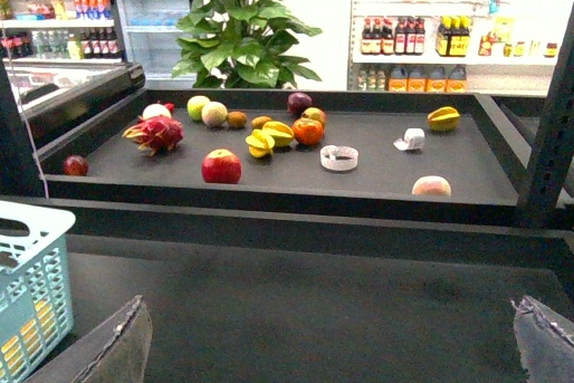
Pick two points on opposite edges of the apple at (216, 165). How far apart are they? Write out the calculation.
Real size ≈ 9.0 cm
Edges: (202, 165), (240, 167)
Size in pixels = √((240 − 202)² + (167 − 165)²) = 38 px
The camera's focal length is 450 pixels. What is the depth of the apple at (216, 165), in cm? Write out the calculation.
Depth = focal length × real size / size in pixels = 450 × 9.0 / 38 = 106.6 cm
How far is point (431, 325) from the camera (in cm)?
66.9
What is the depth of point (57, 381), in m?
0.071
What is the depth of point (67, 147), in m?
1.162
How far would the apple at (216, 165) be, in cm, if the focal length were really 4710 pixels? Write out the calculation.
Depth = focal length × real size / size in pixels = 4710 × 9.0 / 38 = 1115.5 cm
